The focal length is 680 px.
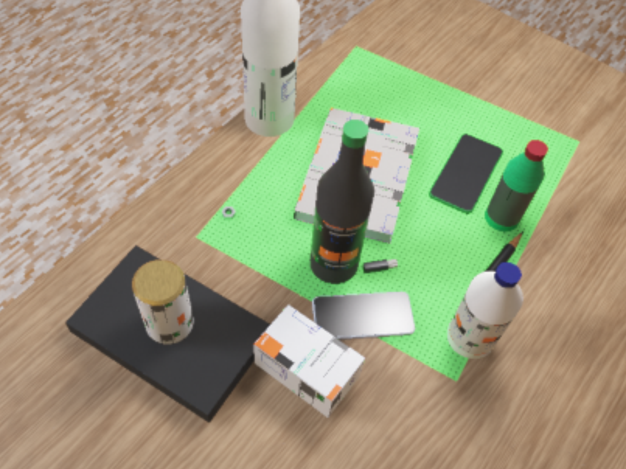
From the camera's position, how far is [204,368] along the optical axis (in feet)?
2.97

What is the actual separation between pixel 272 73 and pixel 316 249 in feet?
0.96

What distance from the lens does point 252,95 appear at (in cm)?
111.4

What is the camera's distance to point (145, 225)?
106.6 centimetres

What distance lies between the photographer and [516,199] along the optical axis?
1029 mm

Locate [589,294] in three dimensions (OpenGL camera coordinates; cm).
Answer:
(41.8, -9.1, -104.4)

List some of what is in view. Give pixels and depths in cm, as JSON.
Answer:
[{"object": "can", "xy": [163, 300], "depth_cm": 82.3}, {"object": "box", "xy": [180, 364], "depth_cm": 90.6}, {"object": "bottle", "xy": [342, 210], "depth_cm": 87.1}]

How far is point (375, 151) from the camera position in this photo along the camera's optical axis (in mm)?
1145

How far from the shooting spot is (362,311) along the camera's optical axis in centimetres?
99.4

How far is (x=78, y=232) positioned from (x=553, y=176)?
123.1 cm

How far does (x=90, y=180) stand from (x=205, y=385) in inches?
46.78

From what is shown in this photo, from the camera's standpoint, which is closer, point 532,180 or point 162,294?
point 162,294

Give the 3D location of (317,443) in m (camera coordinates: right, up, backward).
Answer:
(0.006, -0.277, -0.891)

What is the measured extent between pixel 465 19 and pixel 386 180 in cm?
47.8

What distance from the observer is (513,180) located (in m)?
1.00

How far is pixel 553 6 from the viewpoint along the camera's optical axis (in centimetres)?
245.2
